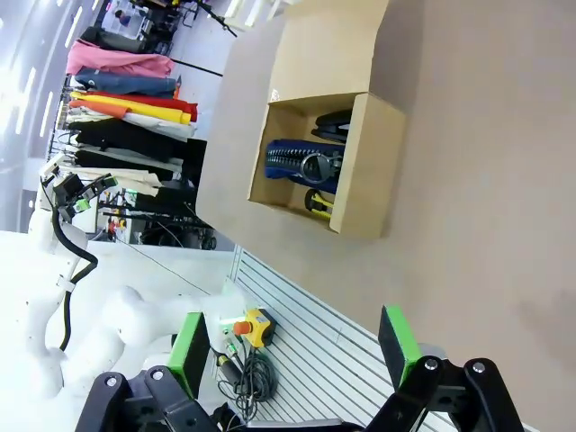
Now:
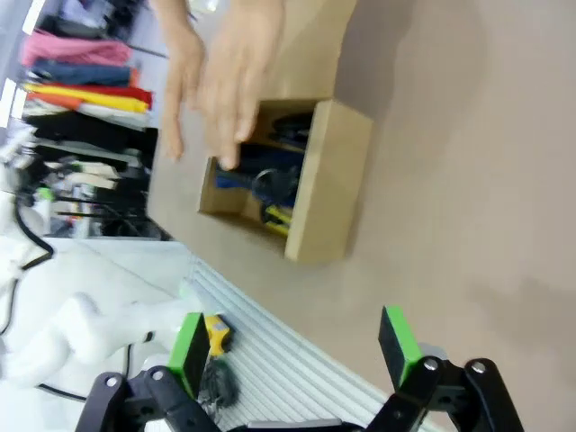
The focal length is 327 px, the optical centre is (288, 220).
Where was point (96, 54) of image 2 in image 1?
[139, 66]
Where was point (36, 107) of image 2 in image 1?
[82, 114]
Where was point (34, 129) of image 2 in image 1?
[80, 135]
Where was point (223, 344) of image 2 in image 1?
[264, 337]
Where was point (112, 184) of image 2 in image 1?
[156, 191]
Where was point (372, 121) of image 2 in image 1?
[404, 114]
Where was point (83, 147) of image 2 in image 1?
[128, 154]
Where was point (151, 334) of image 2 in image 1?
hidden
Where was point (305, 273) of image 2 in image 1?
[347, 254]
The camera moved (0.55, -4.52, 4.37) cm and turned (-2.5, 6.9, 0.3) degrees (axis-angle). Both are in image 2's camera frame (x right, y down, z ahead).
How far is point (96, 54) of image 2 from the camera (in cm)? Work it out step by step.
Match in image 1: (139, 66)
Lens distortion: too large to triangulate
Depth by eye: about 147.6 cm
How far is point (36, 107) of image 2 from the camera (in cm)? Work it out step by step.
Match in image 1: (82, 114)
Lens distortion: too large to triangulate
Depth by eye: about 130.3 cm
